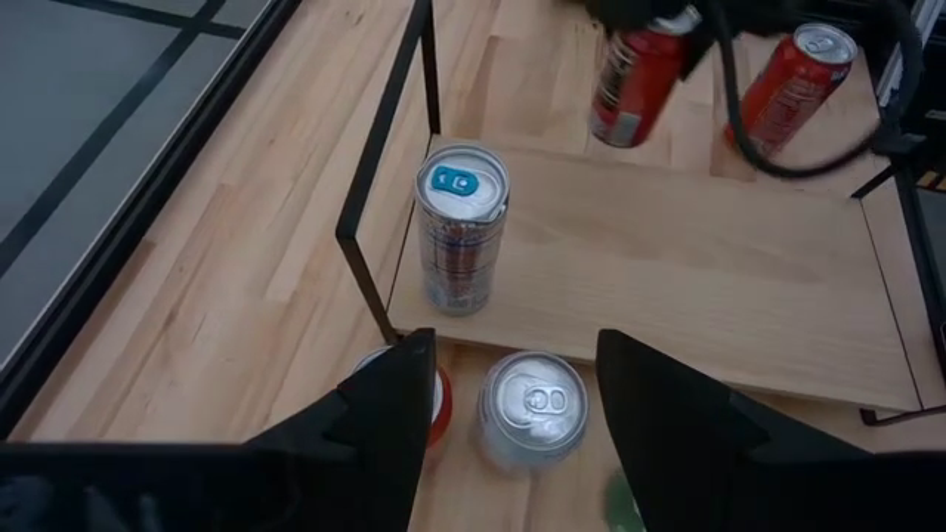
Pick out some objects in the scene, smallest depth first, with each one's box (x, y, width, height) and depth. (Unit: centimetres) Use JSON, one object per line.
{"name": "silver soda can", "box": [415, 145, 95, 171], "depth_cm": 26.1}
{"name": "silver soda can", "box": [479, 352, 109, 121], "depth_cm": 26.5}
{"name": "wooden shelf", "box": [389, 148, 527, 261], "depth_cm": 39.6}

